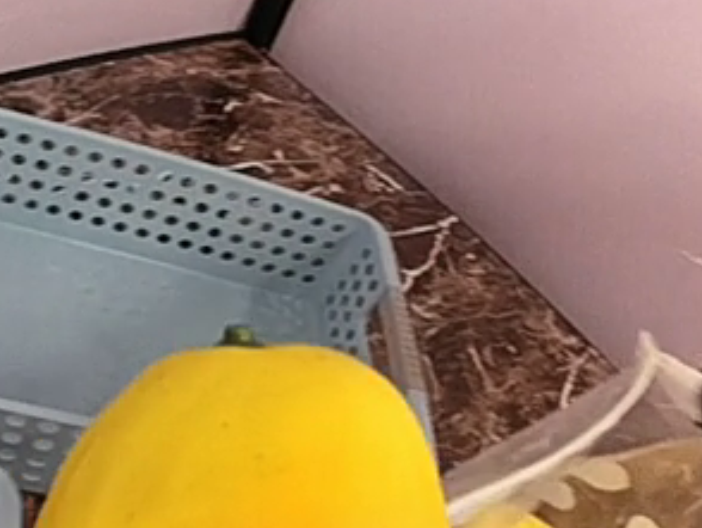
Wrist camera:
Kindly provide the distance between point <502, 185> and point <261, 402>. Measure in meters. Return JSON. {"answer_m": 0.750}
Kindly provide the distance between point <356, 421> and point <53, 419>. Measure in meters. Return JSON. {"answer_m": 0.267}
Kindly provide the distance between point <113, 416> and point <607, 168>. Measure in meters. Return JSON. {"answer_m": 0.719}
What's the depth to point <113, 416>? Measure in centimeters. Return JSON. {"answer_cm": 9.1}
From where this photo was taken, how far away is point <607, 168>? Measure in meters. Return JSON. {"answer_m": 0.748}
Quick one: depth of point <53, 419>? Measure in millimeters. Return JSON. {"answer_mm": 323}
